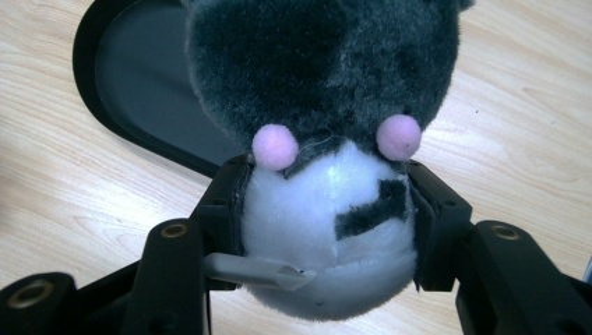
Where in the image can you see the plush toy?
(328, 173)

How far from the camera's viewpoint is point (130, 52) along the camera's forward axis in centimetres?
29.2

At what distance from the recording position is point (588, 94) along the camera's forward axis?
0.298 meters

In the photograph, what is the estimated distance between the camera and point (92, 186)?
0.292 meters

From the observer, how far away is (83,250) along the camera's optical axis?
291mm

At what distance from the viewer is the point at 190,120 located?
29.1 centimetres

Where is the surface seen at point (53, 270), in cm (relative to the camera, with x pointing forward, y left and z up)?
(28.9, 23.2, -9.9)

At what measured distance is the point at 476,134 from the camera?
29.5 cm

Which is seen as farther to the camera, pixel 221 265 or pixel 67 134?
pixel 67 134

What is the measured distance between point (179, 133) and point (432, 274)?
0.875 feet

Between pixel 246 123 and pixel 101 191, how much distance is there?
29.1 cm

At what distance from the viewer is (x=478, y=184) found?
0.966ft

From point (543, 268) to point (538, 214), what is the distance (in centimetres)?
30.7

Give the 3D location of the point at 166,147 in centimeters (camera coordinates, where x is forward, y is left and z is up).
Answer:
(29.0, 12.3, 1.9)

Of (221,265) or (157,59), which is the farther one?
(157,59)

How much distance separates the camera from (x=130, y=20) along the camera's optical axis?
0.292 m

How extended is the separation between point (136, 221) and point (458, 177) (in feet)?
1.034

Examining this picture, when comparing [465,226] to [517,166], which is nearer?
[465,226]
